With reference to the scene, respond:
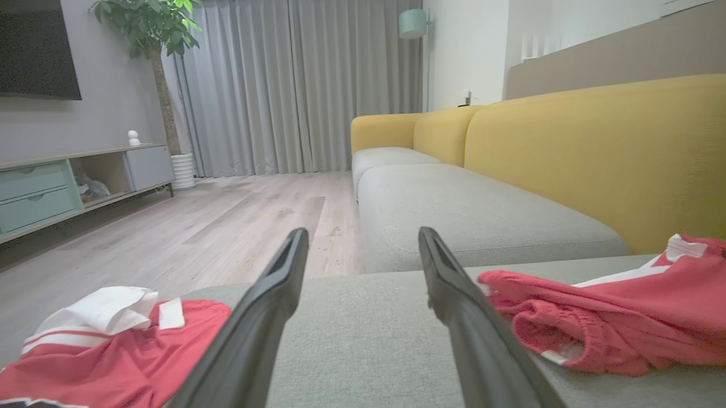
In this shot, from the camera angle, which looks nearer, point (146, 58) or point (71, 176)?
point (71, 176)

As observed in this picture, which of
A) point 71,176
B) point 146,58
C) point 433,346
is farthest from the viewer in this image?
point 146,58

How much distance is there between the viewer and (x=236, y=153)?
3.56 m

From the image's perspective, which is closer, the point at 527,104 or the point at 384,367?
the point at 384,367

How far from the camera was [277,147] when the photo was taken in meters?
3.58

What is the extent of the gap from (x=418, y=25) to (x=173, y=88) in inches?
113.31

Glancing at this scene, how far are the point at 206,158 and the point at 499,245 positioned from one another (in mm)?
3838

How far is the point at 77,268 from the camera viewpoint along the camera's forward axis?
126.3cm

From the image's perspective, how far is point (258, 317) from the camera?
67mm

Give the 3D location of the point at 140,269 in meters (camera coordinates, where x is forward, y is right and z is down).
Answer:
(1.249, -1.030, 0.247)

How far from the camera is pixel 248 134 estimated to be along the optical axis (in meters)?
3.50

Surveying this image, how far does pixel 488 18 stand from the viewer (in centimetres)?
178.9

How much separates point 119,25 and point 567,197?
349.0cm

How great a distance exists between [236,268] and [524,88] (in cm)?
177.2

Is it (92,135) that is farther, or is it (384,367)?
(92,135)

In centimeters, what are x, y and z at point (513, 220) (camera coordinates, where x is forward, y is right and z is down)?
(64.5, 35.2, 1.0)

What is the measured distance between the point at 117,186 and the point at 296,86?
2.19 meters

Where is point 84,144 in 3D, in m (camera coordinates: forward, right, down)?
(2.036, -2.147, -0.553)

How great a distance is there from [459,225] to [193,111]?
12.549 ft

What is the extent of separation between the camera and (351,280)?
408 millimetres

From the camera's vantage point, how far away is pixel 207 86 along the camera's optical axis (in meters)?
3.31

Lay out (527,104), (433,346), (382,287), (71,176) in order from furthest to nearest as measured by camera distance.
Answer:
(71,176)
(527,104)
(382,287)
(433,346)

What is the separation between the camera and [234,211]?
6.842 feet
